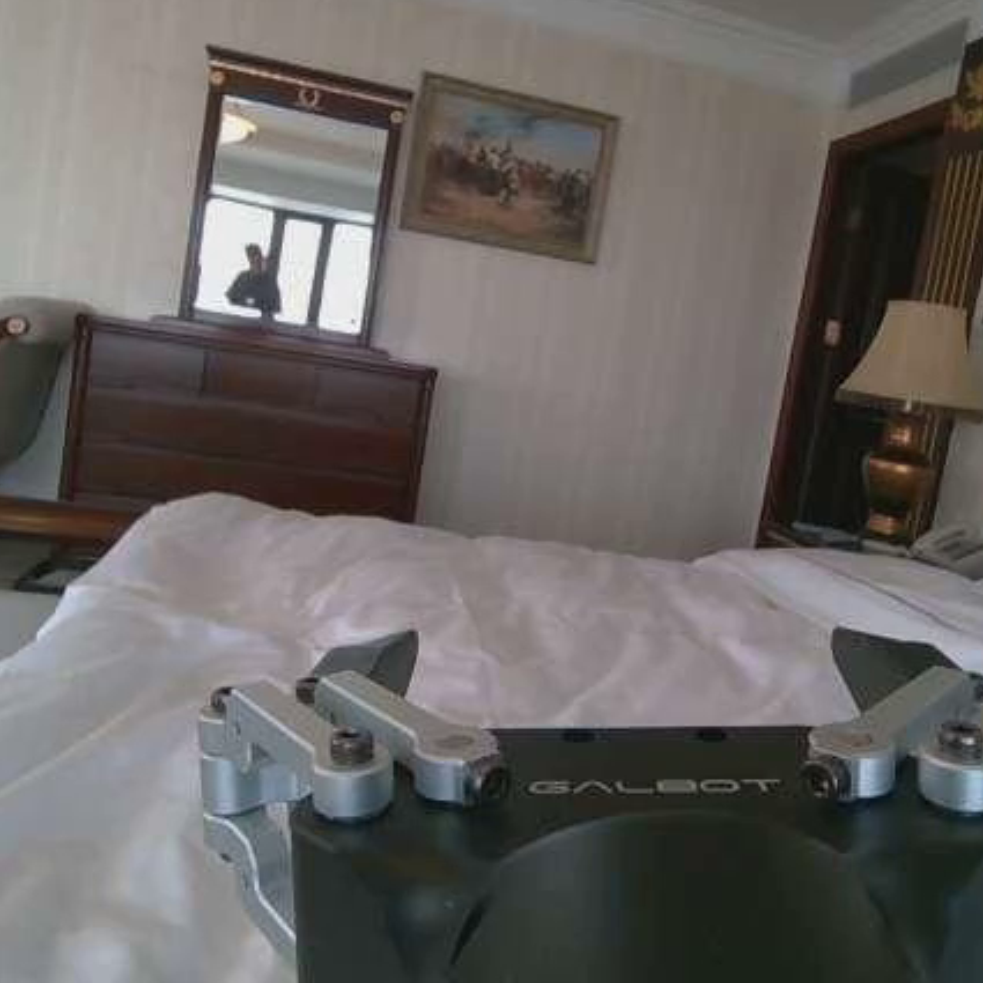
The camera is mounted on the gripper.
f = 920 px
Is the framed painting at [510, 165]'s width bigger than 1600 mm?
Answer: Nope.
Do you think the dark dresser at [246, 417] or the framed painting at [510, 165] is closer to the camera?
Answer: The dark dresser.
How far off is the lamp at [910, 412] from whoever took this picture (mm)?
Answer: 2735 mm.
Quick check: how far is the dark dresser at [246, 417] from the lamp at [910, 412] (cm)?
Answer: 211.5 cm.
